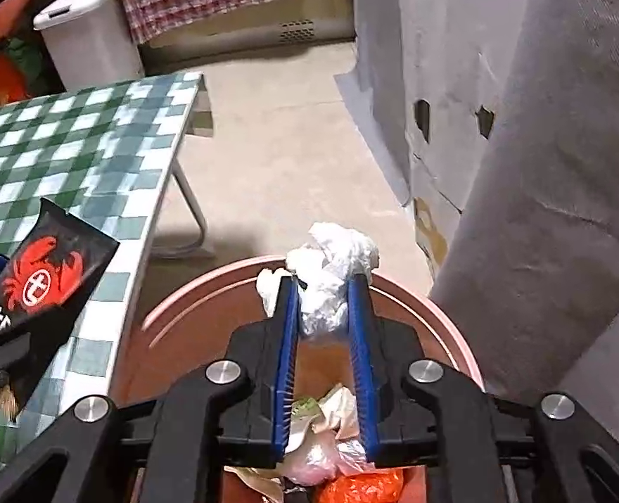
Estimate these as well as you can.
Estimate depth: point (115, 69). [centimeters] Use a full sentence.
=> The depth of point (115, 69) is 93.8 cm.
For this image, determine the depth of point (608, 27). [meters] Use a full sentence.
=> Point (608, 27) has a depth from the camera of 0.128 m.
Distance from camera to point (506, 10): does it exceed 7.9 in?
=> Yep
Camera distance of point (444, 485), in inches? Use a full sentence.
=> Point (444, 485) is at a depth of 2.1 in.
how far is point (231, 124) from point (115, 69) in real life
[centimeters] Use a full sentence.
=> Measured in 3D, the distance from point (115, 69) to point (231, 124) is 34.3 cm.
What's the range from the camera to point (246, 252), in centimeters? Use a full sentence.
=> From the lens, point (246, 252) is about 72.3 cm away.
